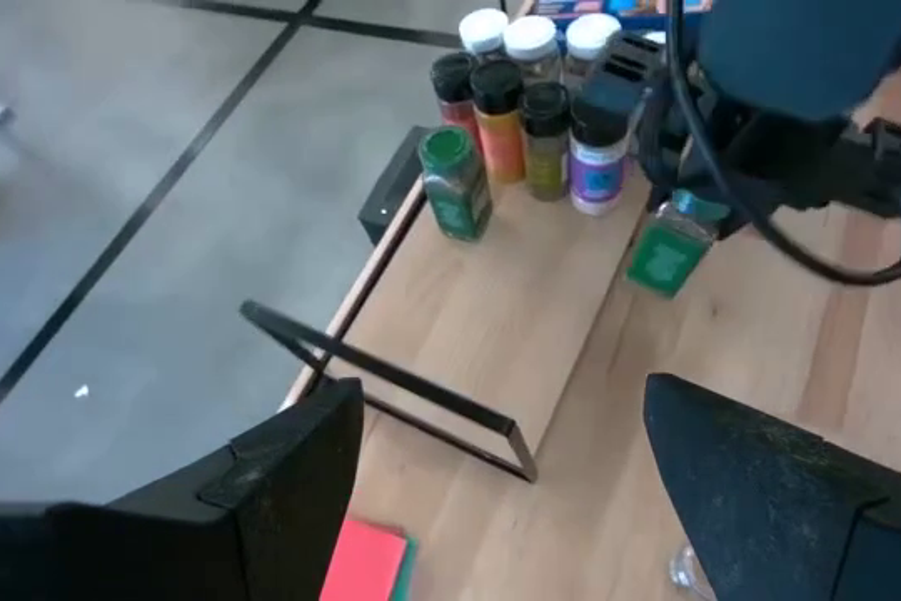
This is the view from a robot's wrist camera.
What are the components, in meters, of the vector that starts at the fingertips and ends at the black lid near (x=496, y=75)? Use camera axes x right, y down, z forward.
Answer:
[0.030, -0.210, 0.341]
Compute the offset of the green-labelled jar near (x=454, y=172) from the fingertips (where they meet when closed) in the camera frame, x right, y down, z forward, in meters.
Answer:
[-0.006, -0.123, 0.316]
